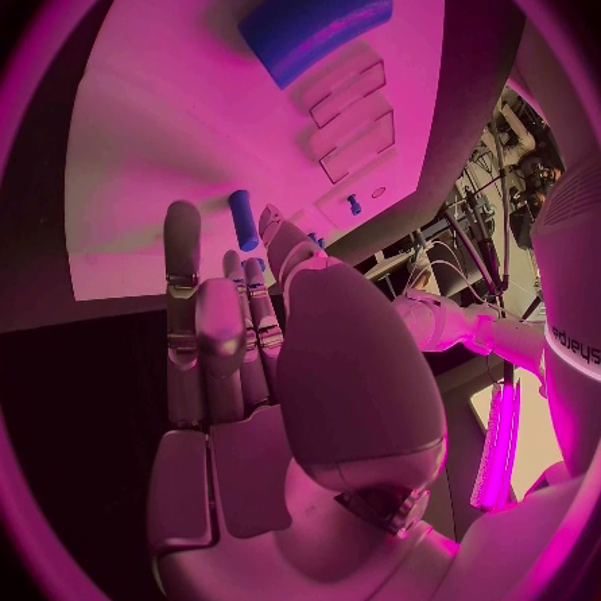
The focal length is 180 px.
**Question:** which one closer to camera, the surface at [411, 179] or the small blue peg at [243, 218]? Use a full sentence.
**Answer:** From the camera's viewpoint, the closer of the surface at [411, 179] and the small blue peg at [243, 218] is the small blue peg at [243, 218].

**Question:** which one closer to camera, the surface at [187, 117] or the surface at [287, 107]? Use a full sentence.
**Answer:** From the camera's viewpoint, the closer of the surface at [187, 117] and the surface at [287, 107] is the surface at [187, 117].

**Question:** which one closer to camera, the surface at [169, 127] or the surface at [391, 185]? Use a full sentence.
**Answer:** From the camera's viewpoint, the closer of the surface at [169, 127] and the surface at [391, 185] is the surface at [169, 127].

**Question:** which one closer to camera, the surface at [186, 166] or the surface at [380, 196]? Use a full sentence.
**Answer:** From the camera's viewpoint, the closer of the surface at [186, 166] and the surface at [380, 196] is the surface at [186, 166].

